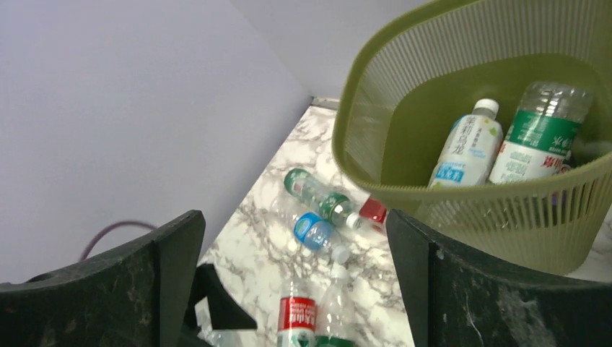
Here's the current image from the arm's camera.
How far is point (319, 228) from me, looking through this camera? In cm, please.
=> Around 60.0 cm.
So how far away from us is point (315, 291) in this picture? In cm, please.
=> The camera is 59.2 cm from point (315, 291).
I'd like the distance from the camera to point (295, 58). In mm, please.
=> Looks like 816 mm.
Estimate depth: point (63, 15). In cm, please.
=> The depth is 57.0 cm.
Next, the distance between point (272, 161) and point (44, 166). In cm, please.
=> About 50.1 cm.
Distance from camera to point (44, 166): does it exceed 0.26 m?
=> Yep.
